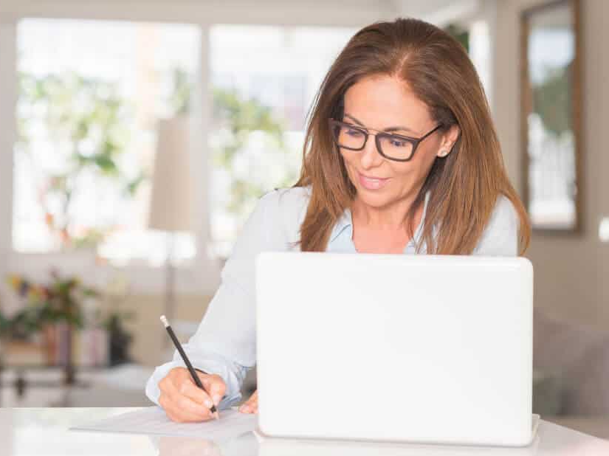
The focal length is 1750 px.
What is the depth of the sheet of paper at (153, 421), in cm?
237.0
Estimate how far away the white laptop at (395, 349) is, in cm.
220.7
